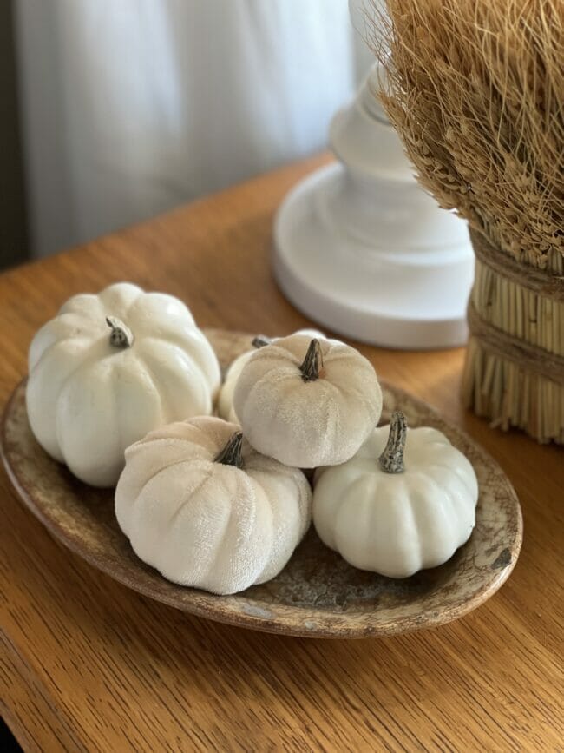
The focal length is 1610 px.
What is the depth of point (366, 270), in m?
0.976
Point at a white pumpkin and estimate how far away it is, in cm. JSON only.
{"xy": [114, 376], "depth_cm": 80.4}
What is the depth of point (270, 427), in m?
0.762
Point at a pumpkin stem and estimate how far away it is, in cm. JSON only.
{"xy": [395, 445], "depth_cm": 77.0}
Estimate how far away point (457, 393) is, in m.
0.928
